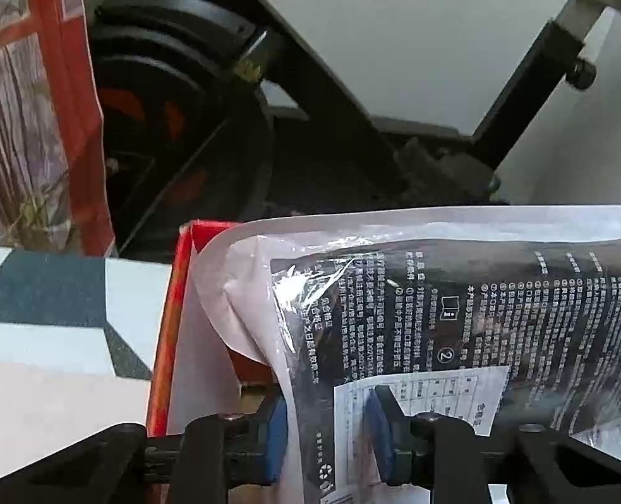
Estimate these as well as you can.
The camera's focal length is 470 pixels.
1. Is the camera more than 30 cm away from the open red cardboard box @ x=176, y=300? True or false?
False
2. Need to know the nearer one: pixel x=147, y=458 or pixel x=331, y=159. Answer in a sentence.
Between pixel x=147, y=458 and pixel x=331, y=159, the one closer to the camera is pixel x=147, y=458.
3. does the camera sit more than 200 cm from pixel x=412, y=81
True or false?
False
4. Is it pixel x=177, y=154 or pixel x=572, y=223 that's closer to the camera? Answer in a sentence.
Pixel x=177, y=154 and pixel x=572, y=223 differ in depth, and the closer of them is pixel x=572, y=223.
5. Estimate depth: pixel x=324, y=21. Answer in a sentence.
The camera is separated from pixel x=324, y=21 by 82.2 cm.
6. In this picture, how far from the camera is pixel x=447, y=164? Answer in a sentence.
The estimated depth of pixel x=447, y=164 from the camera is 56.9 cm.
